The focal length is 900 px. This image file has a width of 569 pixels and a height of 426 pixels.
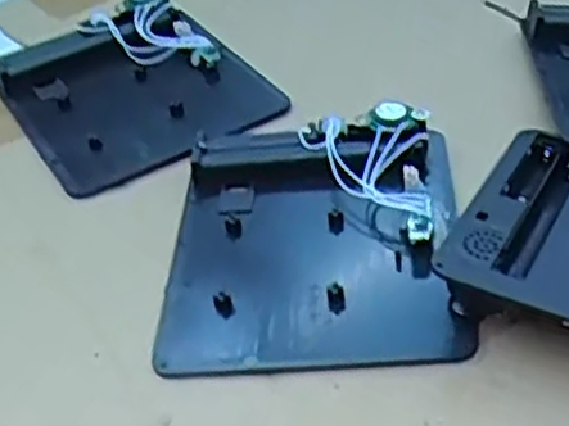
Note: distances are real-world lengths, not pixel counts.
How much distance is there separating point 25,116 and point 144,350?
0.598ft

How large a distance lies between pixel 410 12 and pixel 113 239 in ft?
0.948

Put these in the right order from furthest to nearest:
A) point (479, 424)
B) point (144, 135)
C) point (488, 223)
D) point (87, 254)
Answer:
point (144, 135) → point (87, 254) → point (488, 223) → point (479, 424)

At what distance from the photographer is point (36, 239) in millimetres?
375

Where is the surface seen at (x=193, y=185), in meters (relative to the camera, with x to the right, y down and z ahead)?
(-0.039, -0.012, 0.386)

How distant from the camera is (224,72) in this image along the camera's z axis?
1.524ft

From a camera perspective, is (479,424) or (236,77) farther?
(236,77)

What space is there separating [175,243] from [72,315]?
0.049 meters

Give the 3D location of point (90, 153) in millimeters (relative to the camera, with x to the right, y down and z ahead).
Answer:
(-88, -27, 418)

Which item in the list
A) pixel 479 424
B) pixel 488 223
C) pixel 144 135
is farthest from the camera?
pixel 144 135

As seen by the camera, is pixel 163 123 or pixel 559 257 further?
pixel 163 123

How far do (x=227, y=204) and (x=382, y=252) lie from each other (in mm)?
70

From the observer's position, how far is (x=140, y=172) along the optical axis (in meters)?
0.402

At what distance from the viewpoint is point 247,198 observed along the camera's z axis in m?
0.379

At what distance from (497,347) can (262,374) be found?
0.080 metres

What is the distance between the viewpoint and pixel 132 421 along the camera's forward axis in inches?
11.63

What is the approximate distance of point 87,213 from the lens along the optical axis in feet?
1.262

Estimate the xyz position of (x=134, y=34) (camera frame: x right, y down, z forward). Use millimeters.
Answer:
(-79, -95, 481)

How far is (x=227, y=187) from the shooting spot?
386mm

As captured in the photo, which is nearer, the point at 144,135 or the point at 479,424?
the point at 479,424

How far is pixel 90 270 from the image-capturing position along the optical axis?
35.7cm

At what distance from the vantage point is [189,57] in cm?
46.7

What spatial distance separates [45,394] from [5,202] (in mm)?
118
